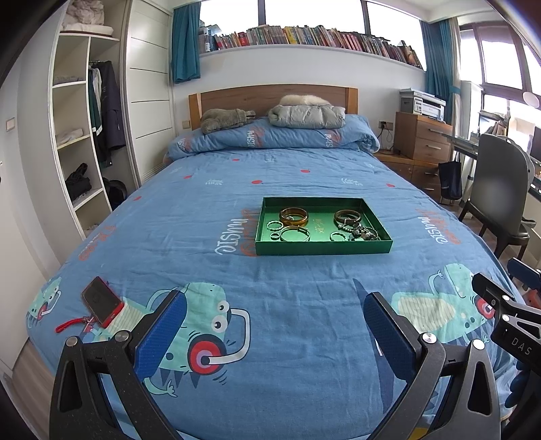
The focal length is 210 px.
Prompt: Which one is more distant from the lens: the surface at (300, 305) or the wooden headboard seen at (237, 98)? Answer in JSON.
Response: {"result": "wooden headboard seen at (237, 98)"}

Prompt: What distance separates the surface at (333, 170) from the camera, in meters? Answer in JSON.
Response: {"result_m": 0.937}

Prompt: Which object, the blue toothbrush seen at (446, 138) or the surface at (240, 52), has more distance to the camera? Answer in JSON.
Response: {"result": null}

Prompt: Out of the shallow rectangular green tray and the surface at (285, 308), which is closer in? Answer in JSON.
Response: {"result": "surface at (285, 308)"}

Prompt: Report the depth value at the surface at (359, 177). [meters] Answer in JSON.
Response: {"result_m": 0.869}

